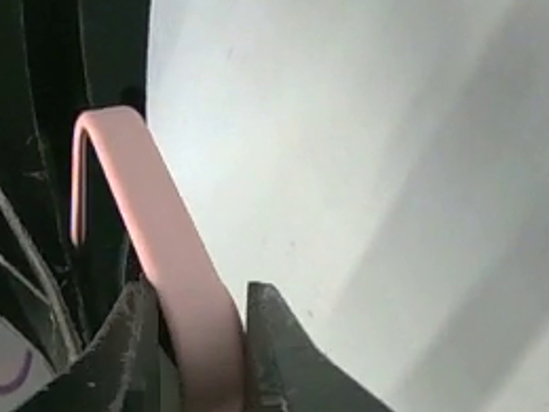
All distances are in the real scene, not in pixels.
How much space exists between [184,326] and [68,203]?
81mm

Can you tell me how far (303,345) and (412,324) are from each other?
0.217m

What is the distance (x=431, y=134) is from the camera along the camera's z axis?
32.0 cm

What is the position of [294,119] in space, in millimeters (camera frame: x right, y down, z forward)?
(9, -41, 392)

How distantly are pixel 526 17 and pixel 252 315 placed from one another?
203 millimetres

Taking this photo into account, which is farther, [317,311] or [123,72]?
[317,311]

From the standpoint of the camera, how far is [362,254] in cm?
34.7

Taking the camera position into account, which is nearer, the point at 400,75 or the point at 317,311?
the point at 400,75

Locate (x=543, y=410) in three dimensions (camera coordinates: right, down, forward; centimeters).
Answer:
(8.6, 6.6, 27.1)

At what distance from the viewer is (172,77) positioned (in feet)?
1.635

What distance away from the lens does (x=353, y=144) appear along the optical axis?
1.168ft

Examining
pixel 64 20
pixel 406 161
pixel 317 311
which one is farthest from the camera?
pixel 317 311

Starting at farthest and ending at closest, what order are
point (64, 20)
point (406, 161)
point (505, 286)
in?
point (406, 161) → point (505, 286) → point (64, 20)

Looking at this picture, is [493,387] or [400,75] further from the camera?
[400,75]

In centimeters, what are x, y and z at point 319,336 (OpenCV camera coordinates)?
(1.9, 5.7, 36.5)

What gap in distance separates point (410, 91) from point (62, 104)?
0.164m

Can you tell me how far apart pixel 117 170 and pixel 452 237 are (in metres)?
0.183

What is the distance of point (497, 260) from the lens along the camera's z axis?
29.0 cm

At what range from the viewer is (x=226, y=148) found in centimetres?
43.9

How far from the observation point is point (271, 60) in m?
0.413

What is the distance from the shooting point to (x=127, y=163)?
15.3 cm

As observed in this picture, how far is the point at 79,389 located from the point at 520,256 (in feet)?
0.709

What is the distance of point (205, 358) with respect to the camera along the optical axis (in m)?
0.128
